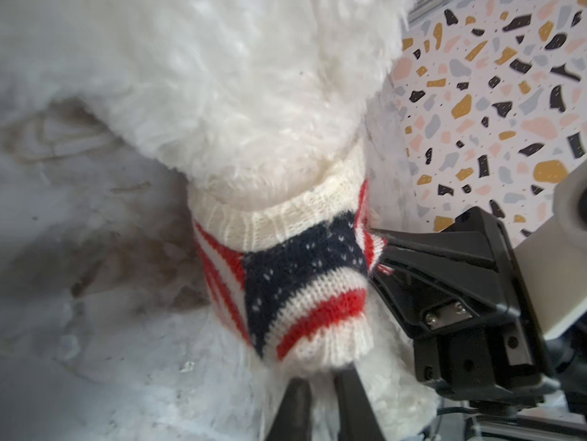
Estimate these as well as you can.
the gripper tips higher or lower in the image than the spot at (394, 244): lower
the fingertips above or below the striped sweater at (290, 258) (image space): below
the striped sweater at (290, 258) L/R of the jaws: left
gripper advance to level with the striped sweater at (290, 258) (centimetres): 1.6
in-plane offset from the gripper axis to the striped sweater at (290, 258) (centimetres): 1.1 to the left; 3.4 up
